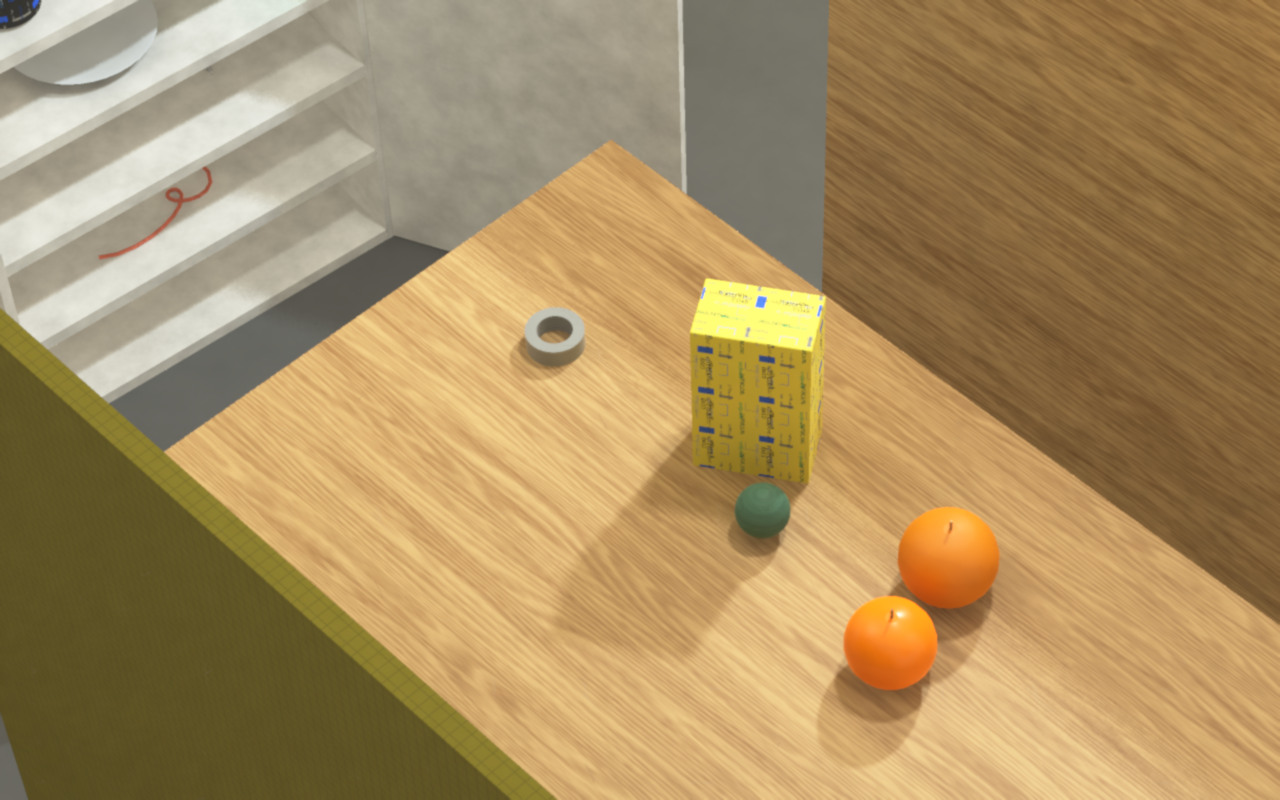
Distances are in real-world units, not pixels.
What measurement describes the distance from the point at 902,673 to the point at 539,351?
0.47 meters

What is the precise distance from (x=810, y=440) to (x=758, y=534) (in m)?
0.09

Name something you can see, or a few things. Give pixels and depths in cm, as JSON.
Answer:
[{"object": "box", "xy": [757, 380], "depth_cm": 257.6}]

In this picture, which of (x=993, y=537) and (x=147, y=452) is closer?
(x=147, y=452)

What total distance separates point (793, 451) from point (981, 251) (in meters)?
0.58

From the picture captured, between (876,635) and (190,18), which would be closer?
(876,635)

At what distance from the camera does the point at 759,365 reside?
256.1cm

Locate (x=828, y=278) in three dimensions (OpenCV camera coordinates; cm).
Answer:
(20.3, -13.1, 339.5)

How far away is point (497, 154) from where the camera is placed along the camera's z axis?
3.95m

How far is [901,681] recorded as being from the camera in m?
2.49

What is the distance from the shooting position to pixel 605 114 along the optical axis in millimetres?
3818

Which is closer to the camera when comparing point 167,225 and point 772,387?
point 772,387

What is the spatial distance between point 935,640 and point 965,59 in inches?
27.78

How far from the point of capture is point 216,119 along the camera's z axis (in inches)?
151.95

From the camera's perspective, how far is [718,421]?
8.620 ft

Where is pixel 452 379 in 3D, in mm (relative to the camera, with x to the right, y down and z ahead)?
(-163, -18, 2750)

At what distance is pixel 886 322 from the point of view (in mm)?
3356

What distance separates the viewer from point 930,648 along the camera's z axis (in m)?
2.49
